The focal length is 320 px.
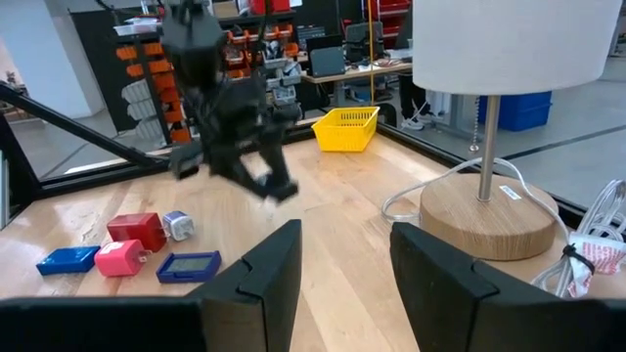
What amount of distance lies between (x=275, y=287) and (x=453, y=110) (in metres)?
3.422

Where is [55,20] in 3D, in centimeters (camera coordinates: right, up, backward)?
(-331.8, 201.3, -397.8)

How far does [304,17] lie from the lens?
462.2cm

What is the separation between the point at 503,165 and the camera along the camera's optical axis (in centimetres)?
40.7

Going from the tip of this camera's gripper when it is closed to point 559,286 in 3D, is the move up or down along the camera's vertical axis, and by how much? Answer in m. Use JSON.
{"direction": "down", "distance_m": 0.067}

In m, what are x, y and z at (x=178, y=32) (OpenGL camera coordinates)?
(-0.144, 0.153, -0.330)

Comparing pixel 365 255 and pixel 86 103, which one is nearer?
pixel 365 255

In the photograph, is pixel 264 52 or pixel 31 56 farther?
pixel 31 56

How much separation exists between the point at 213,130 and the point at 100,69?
3943mm

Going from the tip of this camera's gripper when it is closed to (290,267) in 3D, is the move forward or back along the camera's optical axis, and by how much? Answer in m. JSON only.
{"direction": "back", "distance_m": 0.027}

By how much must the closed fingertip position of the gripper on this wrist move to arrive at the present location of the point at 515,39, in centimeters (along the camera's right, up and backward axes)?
(13.6, 12.0, -11.9)

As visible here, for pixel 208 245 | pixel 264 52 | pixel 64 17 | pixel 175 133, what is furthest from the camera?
pixel 64 17

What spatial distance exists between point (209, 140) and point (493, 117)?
303mm

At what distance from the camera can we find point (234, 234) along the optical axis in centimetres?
41.7

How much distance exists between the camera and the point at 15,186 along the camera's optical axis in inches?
22.81

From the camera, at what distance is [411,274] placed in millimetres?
86

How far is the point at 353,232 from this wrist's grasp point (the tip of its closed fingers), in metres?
0.285

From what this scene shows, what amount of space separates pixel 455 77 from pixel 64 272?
483 mm

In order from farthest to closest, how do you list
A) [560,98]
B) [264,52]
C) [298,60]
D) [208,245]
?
[560,98], [298,60], [264,52], [208,245]

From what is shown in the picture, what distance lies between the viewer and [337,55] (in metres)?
2.239

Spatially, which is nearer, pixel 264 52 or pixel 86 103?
pixel 264 52

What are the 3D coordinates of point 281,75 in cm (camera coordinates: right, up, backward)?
(-23.7, 71.4, -220.5)

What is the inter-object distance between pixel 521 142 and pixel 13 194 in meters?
3.116

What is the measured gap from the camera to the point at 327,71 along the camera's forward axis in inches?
88.58

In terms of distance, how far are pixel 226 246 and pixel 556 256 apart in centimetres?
35.6

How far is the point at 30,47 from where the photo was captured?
3.975 meters

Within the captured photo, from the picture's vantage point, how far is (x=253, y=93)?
35.3cm
